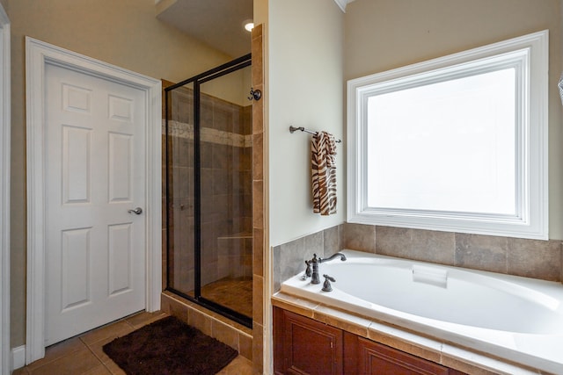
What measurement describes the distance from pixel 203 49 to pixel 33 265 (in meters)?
2.43

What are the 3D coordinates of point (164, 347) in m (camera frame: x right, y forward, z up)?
(-0.82, 1.80, -1.12)

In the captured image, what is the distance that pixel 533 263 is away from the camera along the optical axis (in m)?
1.61

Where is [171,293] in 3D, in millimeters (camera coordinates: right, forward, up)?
(-1002, 2322, -966)

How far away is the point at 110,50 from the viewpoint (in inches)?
80.0

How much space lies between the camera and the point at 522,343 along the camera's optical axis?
0.96 m

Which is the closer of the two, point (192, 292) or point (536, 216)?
point (536, 216)

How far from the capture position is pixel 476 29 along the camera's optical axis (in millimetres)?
1762

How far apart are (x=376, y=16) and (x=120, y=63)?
7.10 ft

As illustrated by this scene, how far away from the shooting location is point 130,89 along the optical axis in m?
2.23

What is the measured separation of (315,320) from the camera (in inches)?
52.6

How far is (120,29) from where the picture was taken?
2098 millimetres

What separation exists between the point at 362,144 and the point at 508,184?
3.44 ft

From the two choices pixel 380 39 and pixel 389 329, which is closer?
pixel 389 329

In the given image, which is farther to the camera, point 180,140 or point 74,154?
point 180,140

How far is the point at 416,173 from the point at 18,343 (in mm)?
2998

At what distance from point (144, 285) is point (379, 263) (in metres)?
2.06

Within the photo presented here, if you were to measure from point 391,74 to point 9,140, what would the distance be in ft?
8.59

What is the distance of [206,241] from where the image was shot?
2.37 meters

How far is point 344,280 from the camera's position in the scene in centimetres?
194

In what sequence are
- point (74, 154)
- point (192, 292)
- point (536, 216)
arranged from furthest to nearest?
point (192, 292), point (74, 154), point (536, 216)

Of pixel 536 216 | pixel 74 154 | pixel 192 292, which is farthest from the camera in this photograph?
pixel 192 292

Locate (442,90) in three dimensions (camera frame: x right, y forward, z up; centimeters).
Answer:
(123, 196, 74)
